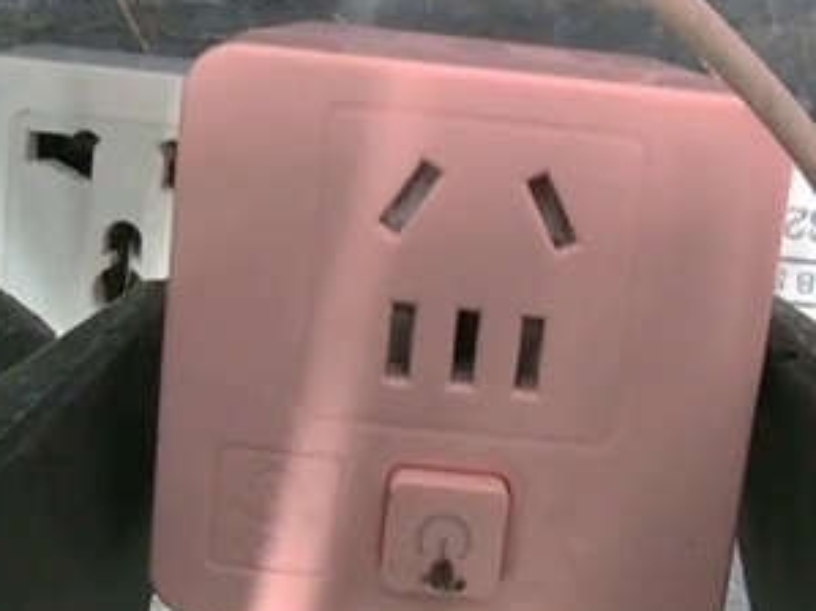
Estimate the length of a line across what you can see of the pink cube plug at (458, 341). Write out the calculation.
Actual span ≈ 5.8 cm
Opposite edges: (167, 311), (756, 373)
Apparent span = √((756 - 167)² + (373 - 311)²) = 592 px
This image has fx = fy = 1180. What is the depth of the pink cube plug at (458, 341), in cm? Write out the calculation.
Distance = focal length × actual span / apparent span = 1180 × 5.8 / 592 = 11.6 cm
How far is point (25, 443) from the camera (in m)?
0.096
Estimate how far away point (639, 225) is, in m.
0.114
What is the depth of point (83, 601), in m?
0.111
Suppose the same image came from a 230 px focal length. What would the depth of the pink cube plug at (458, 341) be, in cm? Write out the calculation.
Distance = focal length × actual span / apparent span = 230 × 5.8 / 592 = 2.3 cm
